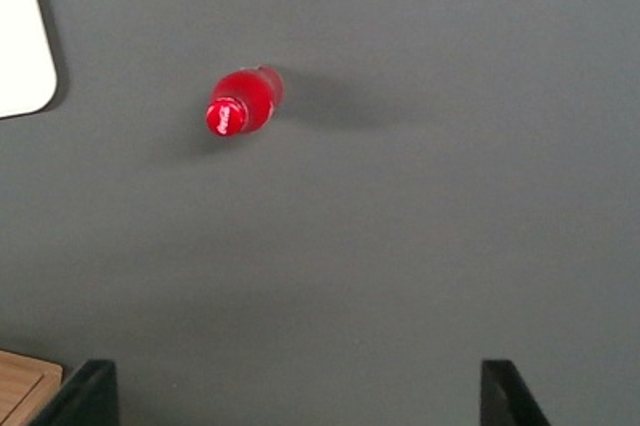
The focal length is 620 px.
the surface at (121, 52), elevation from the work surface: 0.00 m
